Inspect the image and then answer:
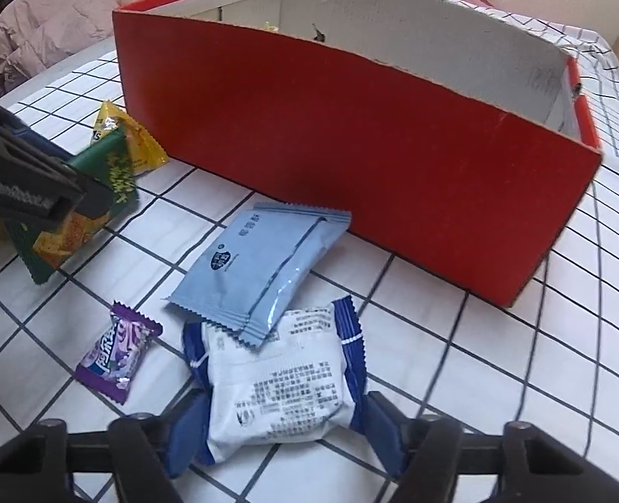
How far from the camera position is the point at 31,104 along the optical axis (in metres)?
0.333

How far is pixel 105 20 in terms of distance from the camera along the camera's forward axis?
812 mm

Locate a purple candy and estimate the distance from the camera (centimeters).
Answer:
[117,351], 16.4 centimeters

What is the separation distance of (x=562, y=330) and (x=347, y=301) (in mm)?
140

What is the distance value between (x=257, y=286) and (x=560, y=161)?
138 millimetres

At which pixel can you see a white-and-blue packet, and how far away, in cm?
(278, 384), 13.9 cm

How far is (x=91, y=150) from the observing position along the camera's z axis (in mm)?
192

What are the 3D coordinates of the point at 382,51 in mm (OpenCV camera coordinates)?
(70, -189, 353)

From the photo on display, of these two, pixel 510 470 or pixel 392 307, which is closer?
pixel 510 470

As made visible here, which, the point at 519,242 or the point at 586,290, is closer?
the point at 519,242

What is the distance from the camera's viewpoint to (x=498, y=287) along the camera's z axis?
20.6 centimetres

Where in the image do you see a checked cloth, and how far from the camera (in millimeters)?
(545, 367), 190 millimeters

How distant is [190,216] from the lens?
0.778 ft

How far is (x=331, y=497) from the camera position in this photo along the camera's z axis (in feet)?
0.461

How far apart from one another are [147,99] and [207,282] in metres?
0.143

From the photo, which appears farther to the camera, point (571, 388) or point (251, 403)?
point (571, 388)

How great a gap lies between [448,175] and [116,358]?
169 millimetres

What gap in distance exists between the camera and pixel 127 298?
193mm

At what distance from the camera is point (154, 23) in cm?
19.6

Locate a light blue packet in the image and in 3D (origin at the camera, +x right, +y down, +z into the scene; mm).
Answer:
(262, 268), at (-21, 7, 183)

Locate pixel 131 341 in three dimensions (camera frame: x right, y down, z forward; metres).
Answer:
(-0.079, 0.039, 0.168)
